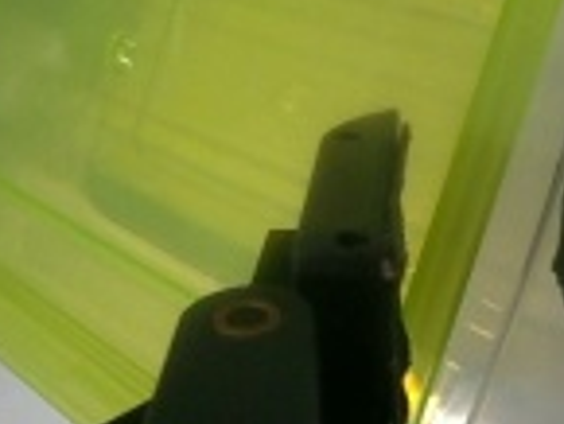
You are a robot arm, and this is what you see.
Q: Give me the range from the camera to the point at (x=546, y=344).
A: About 13.9 cm.
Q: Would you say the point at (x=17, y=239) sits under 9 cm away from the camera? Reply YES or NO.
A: NO
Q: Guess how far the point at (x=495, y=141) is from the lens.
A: Roughly 8.9 cm.
